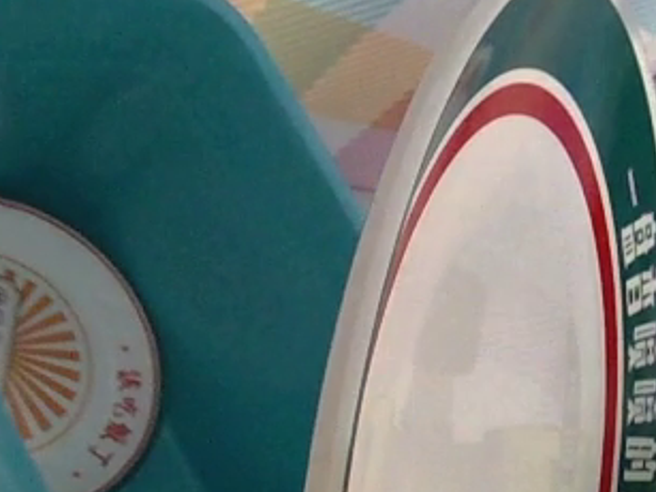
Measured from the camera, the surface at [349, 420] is 8.2 cm away.
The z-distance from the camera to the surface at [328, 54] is 56.5 cm.
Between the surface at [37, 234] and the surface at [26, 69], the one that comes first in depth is the surface at [26, 69].
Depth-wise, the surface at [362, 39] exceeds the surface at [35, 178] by 10.0 cm.
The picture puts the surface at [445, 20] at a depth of 57.6 cm.
